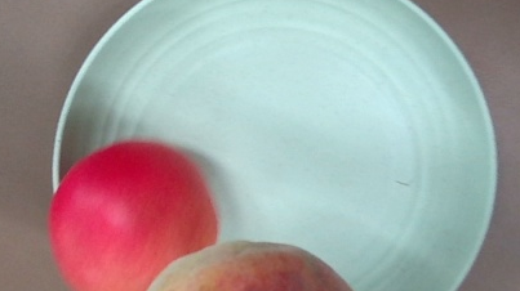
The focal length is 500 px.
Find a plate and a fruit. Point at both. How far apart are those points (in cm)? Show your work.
Plate: pixel (330, 113), depth ≈ 26.9 cm
Fruit: pixel (132, 207), depth ≈ 21.0 cm
Offset in the image plane ≈ 9.9 cm
Depth offset = 26.9 − 21.0 = 5.9 cm
Distance = √(offset in the image plane² + depth offset²) = √(9.9² + 5.9²) = 11.5 cm
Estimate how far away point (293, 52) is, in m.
0.259
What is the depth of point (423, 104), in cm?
26.3
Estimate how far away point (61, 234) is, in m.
0.216
